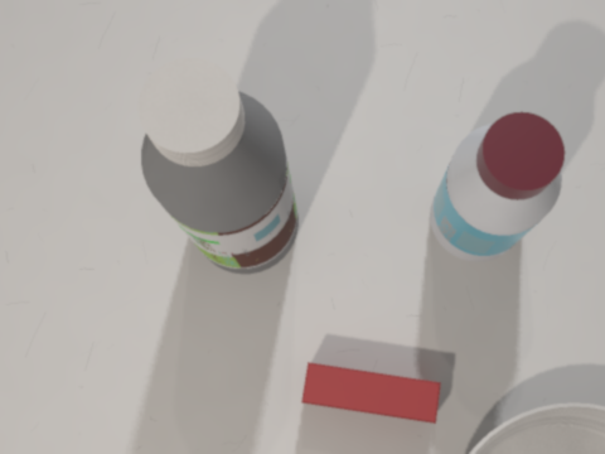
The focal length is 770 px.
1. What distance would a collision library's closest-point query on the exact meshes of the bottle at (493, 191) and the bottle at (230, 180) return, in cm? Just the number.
6.4
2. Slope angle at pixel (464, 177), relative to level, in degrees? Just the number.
64
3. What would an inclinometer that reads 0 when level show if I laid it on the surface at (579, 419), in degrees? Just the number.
67
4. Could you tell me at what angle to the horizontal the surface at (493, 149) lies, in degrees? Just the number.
0
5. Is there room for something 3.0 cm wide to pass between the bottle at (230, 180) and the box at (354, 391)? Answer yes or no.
Yes.
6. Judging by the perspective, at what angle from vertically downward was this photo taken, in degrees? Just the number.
14
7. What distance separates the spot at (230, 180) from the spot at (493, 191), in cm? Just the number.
10.0
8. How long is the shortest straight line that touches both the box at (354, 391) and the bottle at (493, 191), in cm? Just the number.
6.0
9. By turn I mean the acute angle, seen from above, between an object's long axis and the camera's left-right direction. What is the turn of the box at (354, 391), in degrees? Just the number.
9
